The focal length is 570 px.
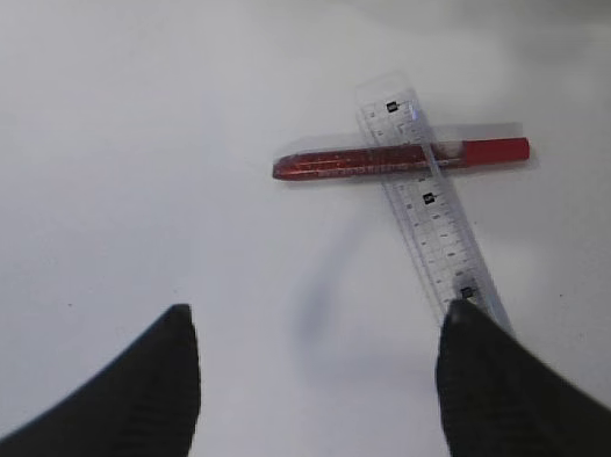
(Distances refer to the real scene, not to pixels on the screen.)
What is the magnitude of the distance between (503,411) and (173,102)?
26.2 centimetres

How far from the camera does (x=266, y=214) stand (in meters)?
0.302

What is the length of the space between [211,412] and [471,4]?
10.00 inches

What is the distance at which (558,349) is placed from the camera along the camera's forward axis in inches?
11.41

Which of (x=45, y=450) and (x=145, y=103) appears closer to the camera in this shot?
(x=45, y=450)

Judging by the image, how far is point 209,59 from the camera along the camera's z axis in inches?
12.11

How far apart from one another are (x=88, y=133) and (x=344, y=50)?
146 mm

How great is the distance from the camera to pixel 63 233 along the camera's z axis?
310mm

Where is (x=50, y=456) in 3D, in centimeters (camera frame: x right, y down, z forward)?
(-3.0, 2.7, 7.0)

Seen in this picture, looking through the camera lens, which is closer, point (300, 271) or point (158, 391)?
point (158, 391)

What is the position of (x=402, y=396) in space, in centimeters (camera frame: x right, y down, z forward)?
(4.9, 8.5, 29.4)

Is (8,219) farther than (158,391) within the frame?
Yes

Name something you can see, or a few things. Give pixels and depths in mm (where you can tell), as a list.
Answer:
- clear ruler [431,214]
- red glitter glue pen [400,157]: 286 mm

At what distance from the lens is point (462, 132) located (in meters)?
0.296

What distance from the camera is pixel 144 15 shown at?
1.022 feet

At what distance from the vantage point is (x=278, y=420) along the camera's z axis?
29.8 cm

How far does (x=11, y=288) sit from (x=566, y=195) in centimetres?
29.5

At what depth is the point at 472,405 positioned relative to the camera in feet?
0.326
